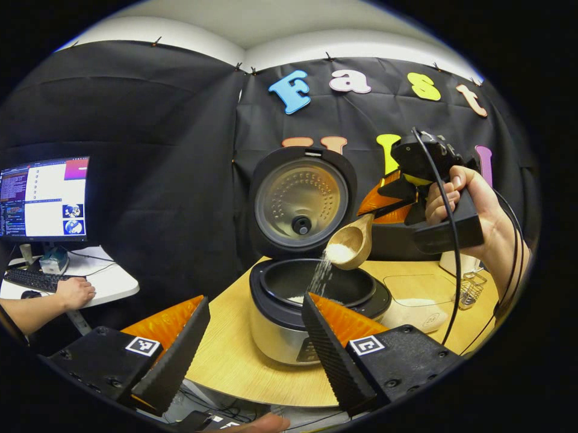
**the depth at point (333, 140)?**
80.8 centimetres

**I want to know how far point (151, 243) is from the camera.**
65.5 centimetres

**What's the length of the vector from point (189, 258) to point (151, 243)?**
20.8 centimetres

